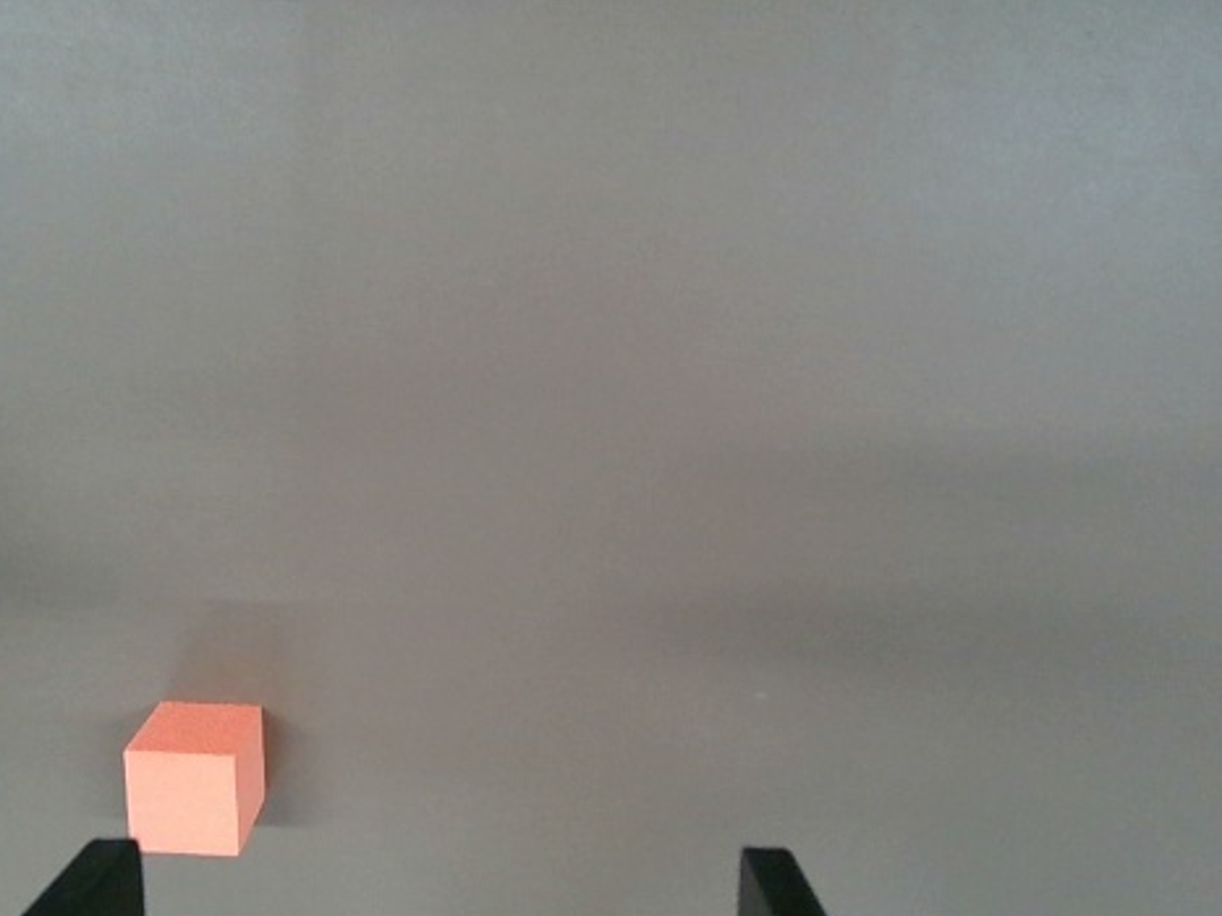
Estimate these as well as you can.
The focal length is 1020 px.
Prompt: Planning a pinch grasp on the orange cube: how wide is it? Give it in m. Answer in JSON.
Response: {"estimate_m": 0.075}

